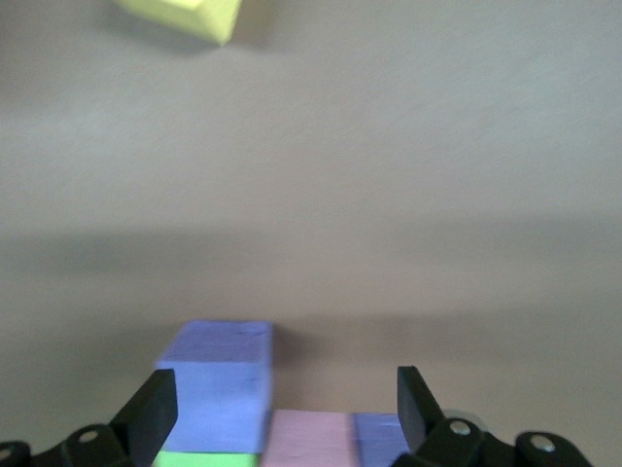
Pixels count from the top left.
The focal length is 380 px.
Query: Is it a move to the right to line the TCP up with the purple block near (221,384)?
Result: No
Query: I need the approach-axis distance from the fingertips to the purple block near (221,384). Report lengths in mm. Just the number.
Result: 58
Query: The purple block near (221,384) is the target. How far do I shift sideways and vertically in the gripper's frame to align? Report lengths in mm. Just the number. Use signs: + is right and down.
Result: [-44, 37]
